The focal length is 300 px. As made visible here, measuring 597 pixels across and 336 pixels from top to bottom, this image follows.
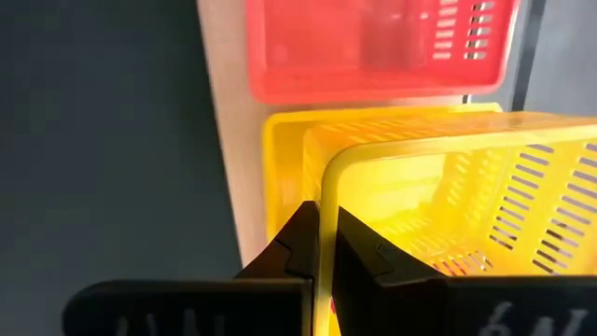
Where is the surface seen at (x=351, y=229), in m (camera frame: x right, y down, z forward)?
(0.014, 0.016, 0.082)

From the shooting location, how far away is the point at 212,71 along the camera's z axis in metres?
0.200

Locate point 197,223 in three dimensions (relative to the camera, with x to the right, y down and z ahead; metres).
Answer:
(-0.091, 0.049, 0.272)

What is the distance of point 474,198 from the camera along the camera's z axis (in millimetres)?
197

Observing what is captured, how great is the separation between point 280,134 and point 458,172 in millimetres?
119

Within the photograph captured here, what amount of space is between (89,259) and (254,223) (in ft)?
0.484

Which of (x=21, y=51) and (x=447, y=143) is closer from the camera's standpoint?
(x=447, y=143)

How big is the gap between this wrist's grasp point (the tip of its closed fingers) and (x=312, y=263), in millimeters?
45

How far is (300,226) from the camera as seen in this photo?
83 millimetres

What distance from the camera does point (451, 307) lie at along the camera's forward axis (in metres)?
0.036

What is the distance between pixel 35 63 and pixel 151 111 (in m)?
0.076

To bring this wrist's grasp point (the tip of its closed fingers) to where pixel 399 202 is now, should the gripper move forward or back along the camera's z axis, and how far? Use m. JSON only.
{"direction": "forward", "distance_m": 0.095}

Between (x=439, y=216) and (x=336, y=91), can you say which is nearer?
(x=336, y=91)

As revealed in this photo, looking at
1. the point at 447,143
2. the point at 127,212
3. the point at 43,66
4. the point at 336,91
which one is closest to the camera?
the point at 447,143

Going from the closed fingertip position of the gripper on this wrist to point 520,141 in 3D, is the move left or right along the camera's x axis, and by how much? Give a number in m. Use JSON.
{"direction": "right", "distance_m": 0.057}

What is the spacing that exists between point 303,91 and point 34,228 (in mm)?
237

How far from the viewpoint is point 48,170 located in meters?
0.226

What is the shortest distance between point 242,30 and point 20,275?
0.871 feet

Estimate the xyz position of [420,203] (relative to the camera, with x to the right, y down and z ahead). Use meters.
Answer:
(0.083, 0.024, 0.208)

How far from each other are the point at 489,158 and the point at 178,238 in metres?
0.251

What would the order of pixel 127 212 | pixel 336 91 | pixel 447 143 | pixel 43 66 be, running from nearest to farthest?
pixel 447 143, pixel 336 91, pixel 43 66, pixel 127 212

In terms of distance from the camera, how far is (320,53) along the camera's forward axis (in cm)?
21.6

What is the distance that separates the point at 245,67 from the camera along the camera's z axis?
0.667 feet

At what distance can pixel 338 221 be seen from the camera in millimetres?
87

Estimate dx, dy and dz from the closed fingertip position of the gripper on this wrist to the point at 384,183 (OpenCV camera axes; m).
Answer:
(0.045, -0.009, 0.087)

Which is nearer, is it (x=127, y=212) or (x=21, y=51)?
(x=21, y=51)

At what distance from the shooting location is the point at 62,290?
26.0 centimetres
